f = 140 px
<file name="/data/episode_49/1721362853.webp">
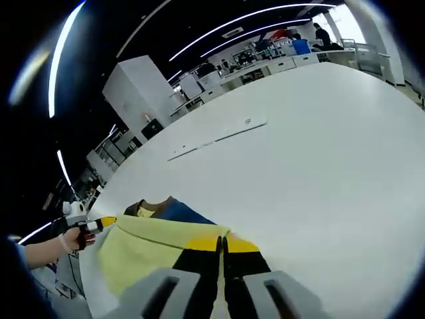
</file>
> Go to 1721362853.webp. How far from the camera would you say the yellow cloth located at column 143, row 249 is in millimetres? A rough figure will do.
around 158mm
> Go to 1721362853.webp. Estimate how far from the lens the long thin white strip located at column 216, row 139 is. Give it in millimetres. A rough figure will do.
around 315mm
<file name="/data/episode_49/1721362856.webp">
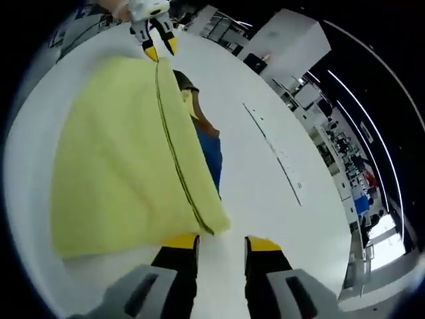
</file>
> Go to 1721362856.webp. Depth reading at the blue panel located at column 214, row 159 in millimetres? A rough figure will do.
around 173mm
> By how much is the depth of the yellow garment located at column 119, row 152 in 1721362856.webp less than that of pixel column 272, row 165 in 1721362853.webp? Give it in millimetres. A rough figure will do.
57mm
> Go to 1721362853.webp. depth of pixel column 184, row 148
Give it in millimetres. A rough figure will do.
around 391mm
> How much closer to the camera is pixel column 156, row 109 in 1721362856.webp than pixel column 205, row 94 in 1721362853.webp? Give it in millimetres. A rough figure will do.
1793mm
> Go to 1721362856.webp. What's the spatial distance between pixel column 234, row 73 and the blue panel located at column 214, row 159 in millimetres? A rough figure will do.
around 564mm
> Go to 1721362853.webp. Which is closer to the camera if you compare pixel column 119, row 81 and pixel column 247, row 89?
pixel column 247, row 89
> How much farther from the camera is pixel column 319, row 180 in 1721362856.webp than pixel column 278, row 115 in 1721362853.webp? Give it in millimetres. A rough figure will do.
177mm
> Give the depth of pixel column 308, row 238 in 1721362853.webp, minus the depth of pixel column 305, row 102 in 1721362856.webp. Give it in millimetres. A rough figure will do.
-1618mm
